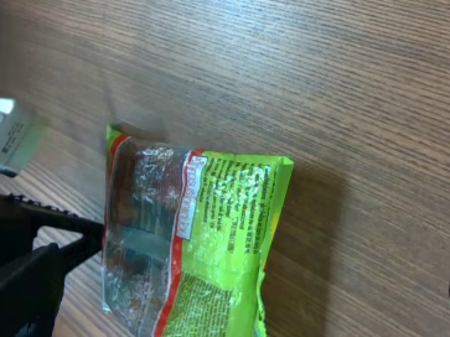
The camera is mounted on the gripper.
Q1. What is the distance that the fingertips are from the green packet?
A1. 15.1 cm

